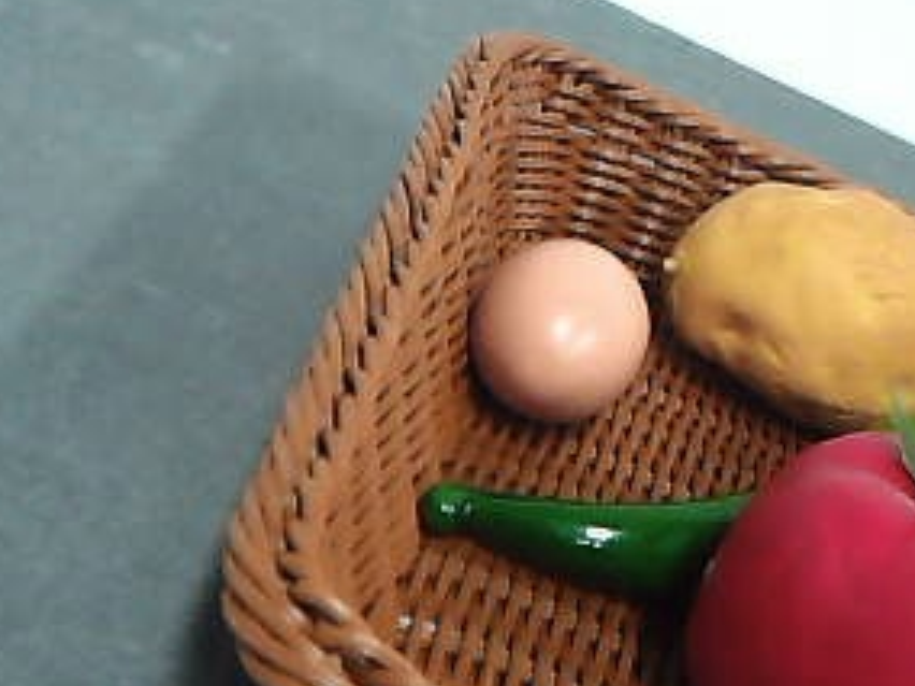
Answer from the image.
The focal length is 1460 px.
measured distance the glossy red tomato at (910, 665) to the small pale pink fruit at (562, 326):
12.3 centimetres
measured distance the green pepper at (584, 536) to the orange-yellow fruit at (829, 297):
11.6 centimetres
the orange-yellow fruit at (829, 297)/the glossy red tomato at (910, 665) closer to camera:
the glossy red tomato
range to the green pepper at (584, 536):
31.0 centimetres
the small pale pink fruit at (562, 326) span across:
4.1 centimetres
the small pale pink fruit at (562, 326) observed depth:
34.1 centimetres
